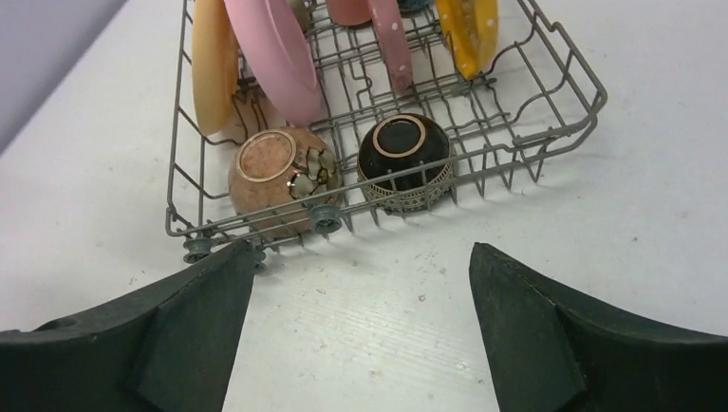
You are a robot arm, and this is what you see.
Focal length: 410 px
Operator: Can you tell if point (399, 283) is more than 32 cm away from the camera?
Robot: yes
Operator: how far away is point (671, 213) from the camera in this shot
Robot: 15 in
